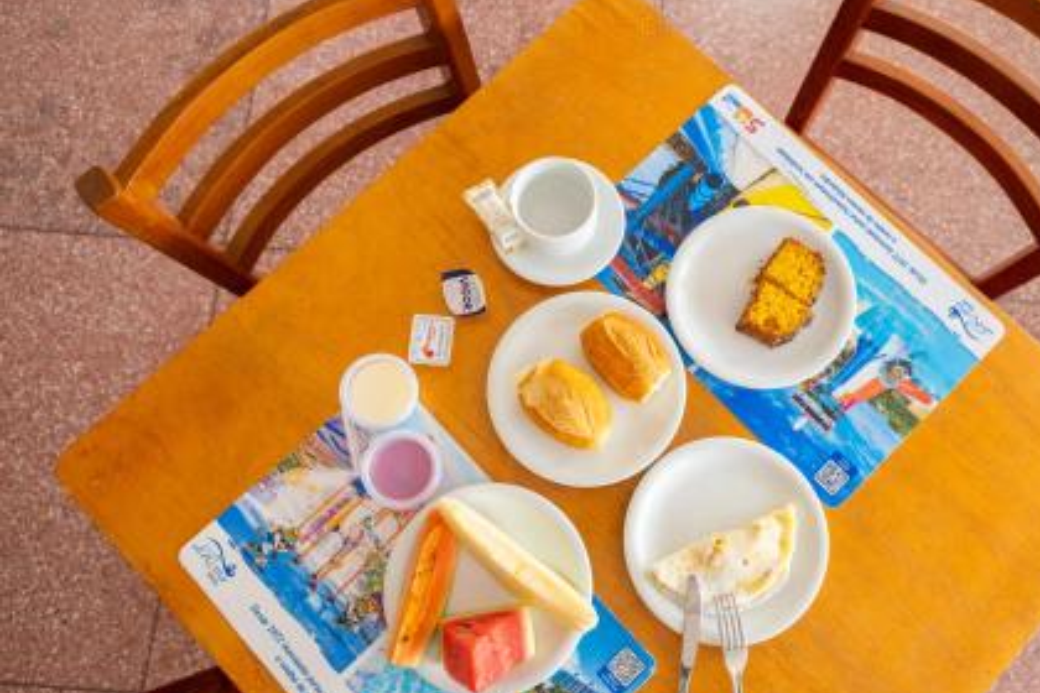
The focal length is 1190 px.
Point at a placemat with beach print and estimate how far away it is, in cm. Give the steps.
Position in the image: (882, 266)
Opposite edges: (674, 137), (922, 419)
Size in the image = √((922 - 674)² + (419 - 137)²) = 376 px
Actual size ≈ 35.8 cm
Distance from the camera = focal length × actual size / size in the image = 1190 × 35.8 / 376 = 113.3 cm
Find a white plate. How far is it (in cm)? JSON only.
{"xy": [491, 592], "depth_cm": 107.5}
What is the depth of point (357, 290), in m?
1.133
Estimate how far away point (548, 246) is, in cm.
110.6
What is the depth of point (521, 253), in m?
1.128
